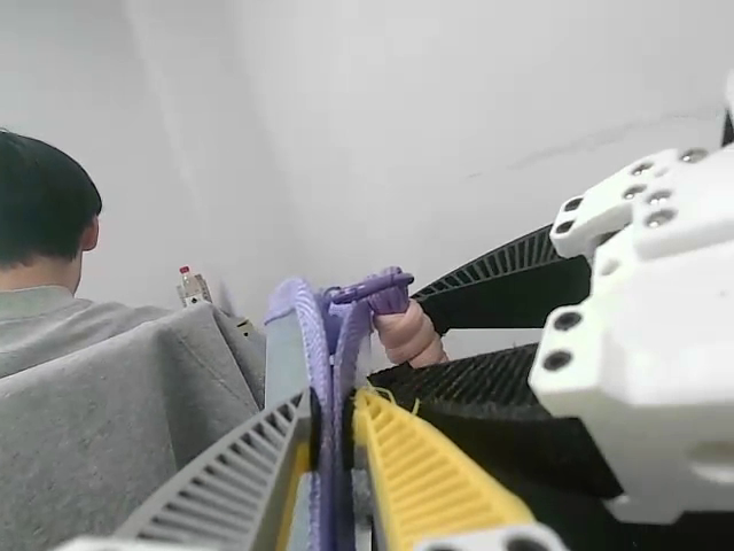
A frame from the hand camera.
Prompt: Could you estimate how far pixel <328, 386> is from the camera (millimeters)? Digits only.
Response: 133

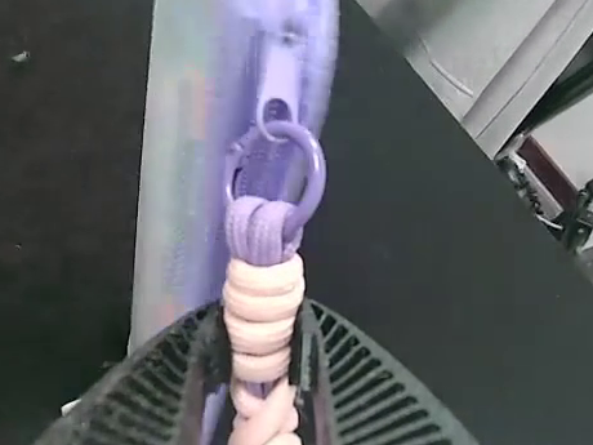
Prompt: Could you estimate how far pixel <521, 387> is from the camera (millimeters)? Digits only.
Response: 412

